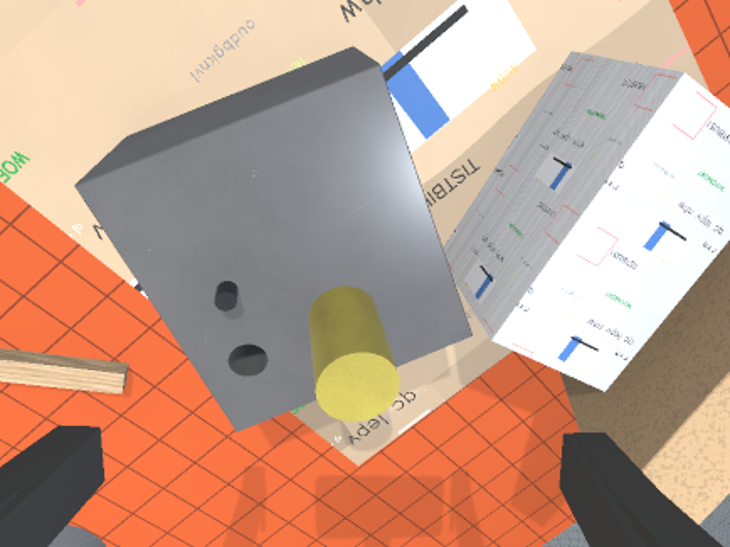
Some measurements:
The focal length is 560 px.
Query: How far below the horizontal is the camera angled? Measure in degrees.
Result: 62
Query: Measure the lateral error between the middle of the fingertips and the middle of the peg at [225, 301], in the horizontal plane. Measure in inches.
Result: 1.3
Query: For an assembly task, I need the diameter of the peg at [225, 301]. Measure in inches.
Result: 0.3
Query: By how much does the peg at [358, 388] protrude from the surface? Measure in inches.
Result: 1.8
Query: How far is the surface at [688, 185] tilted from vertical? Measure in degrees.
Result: 90
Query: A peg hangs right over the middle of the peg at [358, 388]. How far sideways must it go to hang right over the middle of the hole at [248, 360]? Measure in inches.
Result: 1.7
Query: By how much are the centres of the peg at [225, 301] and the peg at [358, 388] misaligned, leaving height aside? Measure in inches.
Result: 1.8
